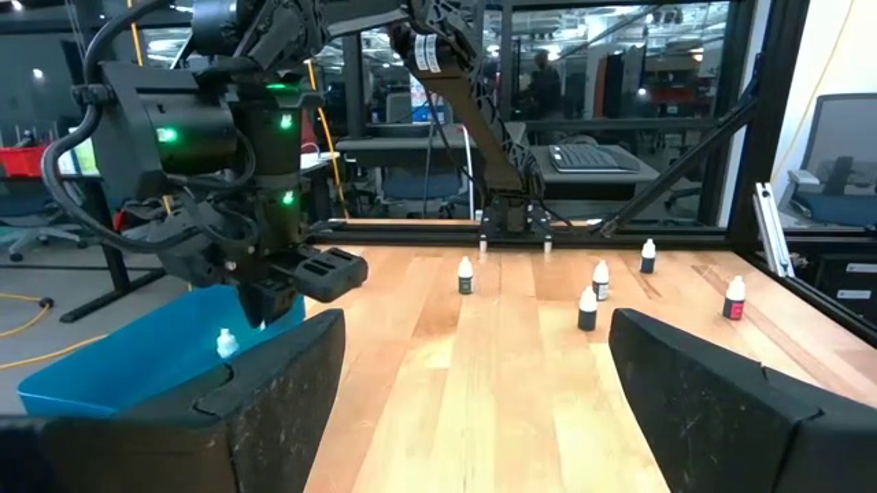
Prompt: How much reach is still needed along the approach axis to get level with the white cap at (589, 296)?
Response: I'd say 13.9 in.

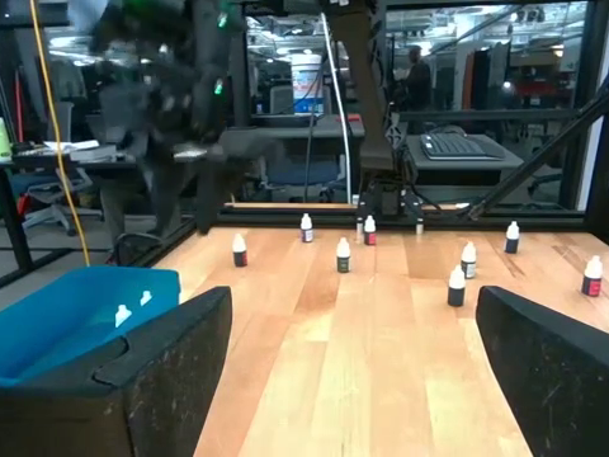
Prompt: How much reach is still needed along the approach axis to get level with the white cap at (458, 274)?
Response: I'd say 13.9 in.

